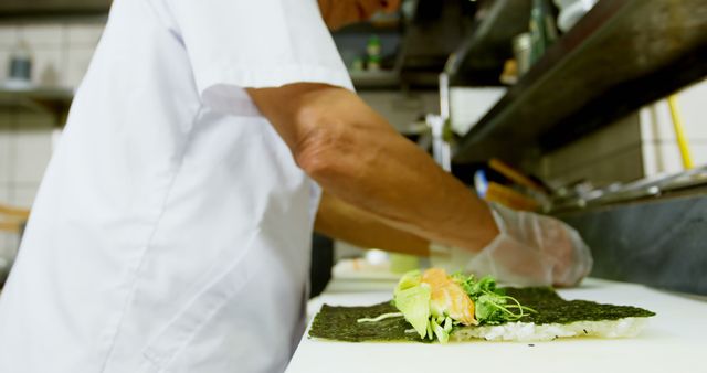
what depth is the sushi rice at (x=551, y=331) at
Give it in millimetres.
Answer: That's 543 mm.
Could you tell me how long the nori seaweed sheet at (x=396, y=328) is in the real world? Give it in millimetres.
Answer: Around 236 mm, longest side.
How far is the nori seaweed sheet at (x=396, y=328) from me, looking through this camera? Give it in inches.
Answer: Estimated at 22.3 in.
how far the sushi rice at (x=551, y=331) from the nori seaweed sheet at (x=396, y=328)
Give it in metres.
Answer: My estimate is 0.102 m.
